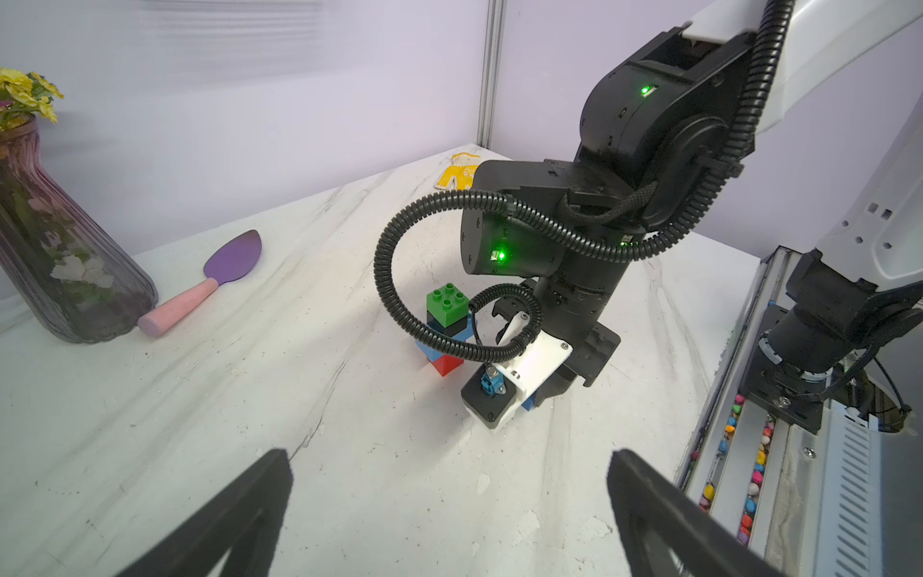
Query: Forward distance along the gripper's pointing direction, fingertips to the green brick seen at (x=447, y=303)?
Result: approximately 21.5 centimetres
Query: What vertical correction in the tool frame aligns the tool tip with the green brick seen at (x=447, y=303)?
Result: down 7.2 centimetres
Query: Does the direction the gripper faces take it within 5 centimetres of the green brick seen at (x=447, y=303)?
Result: nope
